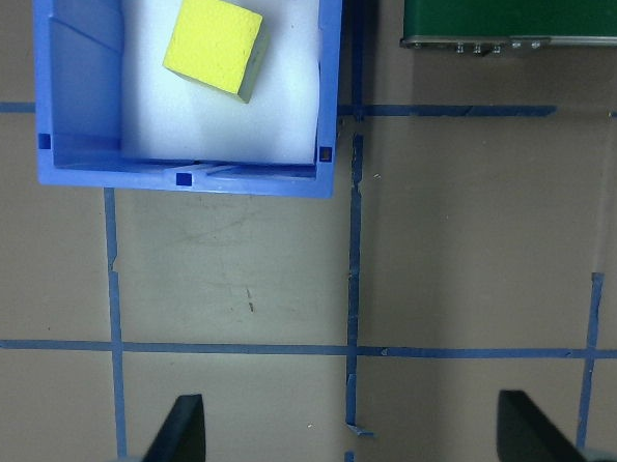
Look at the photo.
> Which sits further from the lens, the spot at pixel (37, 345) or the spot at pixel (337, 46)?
The spot at pixel (37, 345).
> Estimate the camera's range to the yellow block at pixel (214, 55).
Approximately 35.9 centimetres.
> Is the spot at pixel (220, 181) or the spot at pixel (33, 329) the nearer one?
The spot at pixel (220, 181).
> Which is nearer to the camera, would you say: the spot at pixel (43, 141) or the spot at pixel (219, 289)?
The spot at pixel (43, 141).
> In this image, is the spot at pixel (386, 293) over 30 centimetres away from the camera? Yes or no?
Yes.
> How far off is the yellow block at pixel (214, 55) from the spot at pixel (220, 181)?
Approximately 10.4 centimetres.
